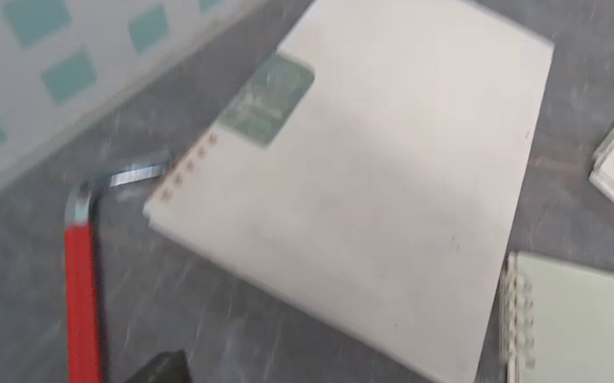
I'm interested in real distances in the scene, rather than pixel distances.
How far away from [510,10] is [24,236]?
37.4 cm

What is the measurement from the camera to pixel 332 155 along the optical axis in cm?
26.7

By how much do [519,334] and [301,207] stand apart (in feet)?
0.447

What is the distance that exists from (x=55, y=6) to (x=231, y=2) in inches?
5.54

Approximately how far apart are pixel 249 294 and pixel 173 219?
0.171 ft

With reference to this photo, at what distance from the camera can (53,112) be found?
1.049 feet

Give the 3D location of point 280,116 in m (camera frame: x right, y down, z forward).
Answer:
(-0.014, -0.044, 0.277)

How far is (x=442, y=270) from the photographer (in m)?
0.241

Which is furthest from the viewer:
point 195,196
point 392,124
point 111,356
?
point 392,124

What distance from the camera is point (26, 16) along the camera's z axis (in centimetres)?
26.5

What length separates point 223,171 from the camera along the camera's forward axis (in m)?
0.259

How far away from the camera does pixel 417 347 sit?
226mm

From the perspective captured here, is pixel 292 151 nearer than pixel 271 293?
No

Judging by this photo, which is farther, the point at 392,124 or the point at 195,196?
the point at 392,124

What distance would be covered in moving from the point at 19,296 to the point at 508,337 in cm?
23.8

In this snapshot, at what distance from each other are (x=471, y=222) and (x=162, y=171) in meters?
0.178

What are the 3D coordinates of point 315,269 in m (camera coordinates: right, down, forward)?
(0.007, 0.037, 0.238)

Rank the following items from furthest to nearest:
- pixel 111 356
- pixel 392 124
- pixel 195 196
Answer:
1. pixel 392 124
2. pixel 195 196
3. pixel 111 356

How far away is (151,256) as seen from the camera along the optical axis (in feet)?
0.820

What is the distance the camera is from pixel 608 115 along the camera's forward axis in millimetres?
310

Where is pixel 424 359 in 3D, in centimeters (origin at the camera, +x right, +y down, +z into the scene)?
(6.0, 7.8, 22.4)

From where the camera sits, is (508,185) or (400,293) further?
(508,185)

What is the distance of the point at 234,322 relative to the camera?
237 mm
